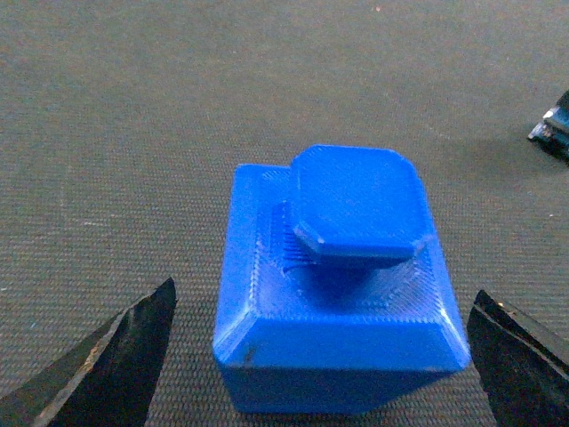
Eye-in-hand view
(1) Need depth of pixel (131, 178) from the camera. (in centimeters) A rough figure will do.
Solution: about 17 cm
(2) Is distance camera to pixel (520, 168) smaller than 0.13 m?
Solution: no
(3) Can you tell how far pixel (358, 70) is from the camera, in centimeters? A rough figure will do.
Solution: about 26 cm
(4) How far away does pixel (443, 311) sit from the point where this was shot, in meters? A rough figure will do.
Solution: about 0.07 m
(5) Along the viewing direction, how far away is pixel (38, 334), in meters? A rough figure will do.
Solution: about 0.13 m
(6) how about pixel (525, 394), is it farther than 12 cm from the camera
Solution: no
